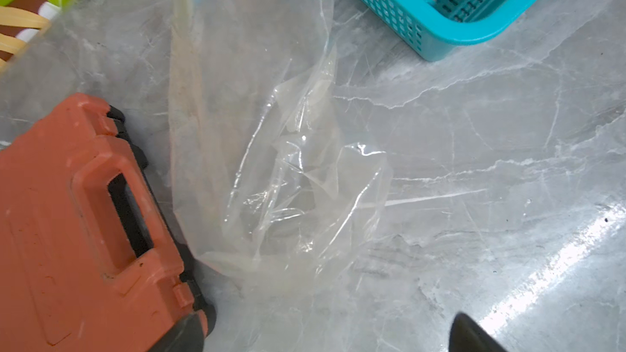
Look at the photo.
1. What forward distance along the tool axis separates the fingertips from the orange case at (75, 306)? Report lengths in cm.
Approx. 11.5 cm.
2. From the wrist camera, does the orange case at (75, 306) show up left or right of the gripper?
Left.
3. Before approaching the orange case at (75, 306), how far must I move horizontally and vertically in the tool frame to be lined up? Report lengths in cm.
Left: 22.1 cm; down: 12.8 cm.
